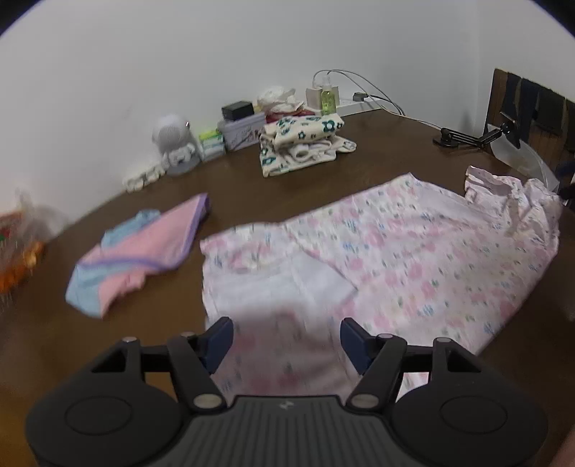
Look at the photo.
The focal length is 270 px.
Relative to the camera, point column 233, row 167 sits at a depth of 48.7 cm.
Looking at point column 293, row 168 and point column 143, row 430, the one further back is point column 293, row 168.
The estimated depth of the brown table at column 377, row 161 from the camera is 42.0 cm.
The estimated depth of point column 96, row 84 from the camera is 36.1 cm.
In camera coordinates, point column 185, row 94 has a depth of 47.8 cm.
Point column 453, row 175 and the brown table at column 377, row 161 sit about 13.5 cm from each other.
